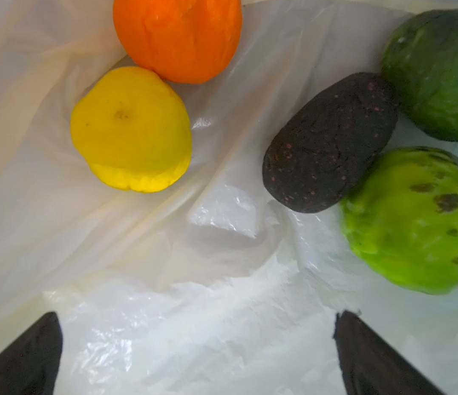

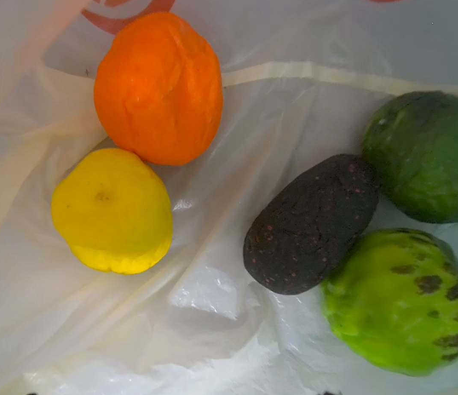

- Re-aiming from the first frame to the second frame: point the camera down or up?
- up
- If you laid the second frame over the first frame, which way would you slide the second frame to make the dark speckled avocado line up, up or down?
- up
